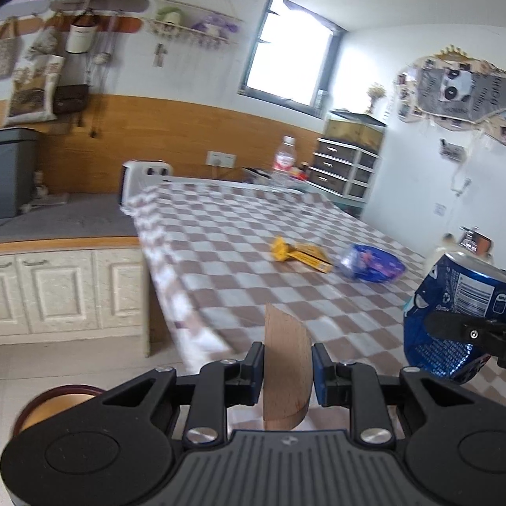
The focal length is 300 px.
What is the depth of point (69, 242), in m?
0.847
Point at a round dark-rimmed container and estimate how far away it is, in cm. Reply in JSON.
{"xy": [53, 404], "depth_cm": 36.1}
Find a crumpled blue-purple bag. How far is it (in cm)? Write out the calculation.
Location: (372, 264)
Edge pixels: (368, 281), (375, 247)
Size in the image = sqrt((375 - 368)**2 + (281 - 247)**2) = 35 px
Physical size ~ 6.2 cm
Depth = focal length * physical size / size in the image = 300 * 6.2 / 35 = 53.1 cm
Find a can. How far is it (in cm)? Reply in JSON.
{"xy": [463, 305], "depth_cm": 17.7}
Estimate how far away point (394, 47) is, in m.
1.299
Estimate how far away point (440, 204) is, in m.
1.257
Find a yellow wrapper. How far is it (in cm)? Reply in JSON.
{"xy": [301, 258], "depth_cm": 48.4}
